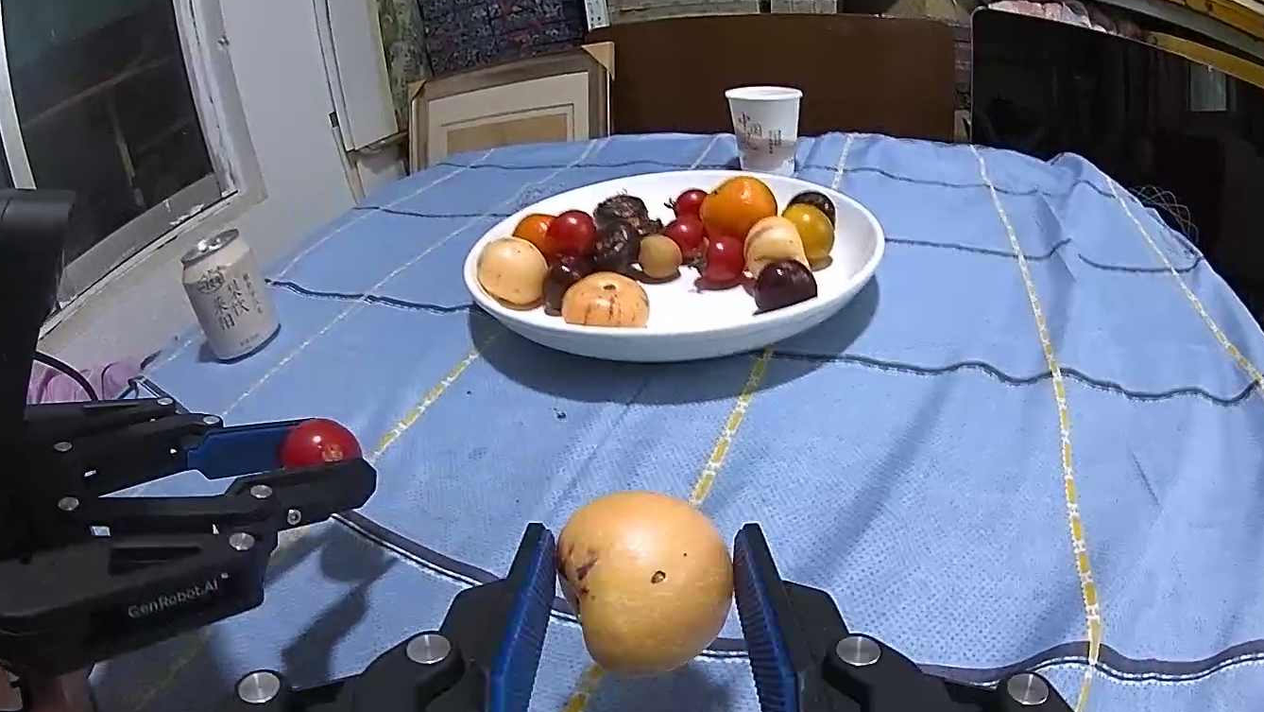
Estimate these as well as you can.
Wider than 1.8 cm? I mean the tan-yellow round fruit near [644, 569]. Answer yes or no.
yes
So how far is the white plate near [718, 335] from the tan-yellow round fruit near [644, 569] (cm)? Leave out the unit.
15.1
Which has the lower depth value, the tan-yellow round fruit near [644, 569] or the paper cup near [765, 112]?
tan-yellow round fruit
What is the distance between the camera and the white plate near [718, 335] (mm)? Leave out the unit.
250
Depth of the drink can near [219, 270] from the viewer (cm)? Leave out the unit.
33.8
